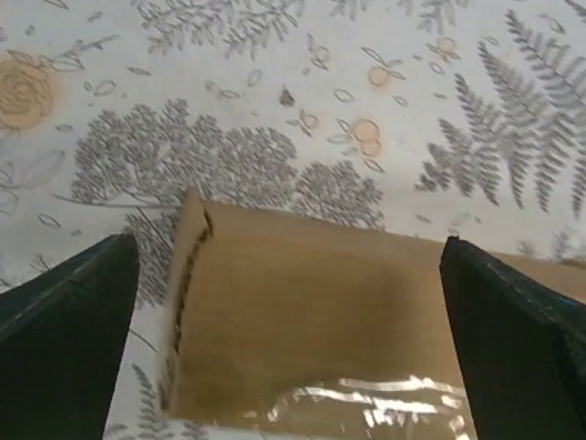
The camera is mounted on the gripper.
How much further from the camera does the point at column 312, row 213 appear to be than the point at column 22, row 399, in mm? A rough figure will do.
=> 170 mm
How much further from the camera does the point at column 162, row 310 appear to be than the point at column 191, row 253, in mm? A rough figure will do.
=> 92 mm
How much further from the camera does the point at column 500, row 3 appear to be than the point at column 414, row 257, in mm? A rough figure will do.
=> 76 mm
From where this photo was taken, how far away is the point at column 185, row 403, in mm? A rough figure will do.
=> 161 mm
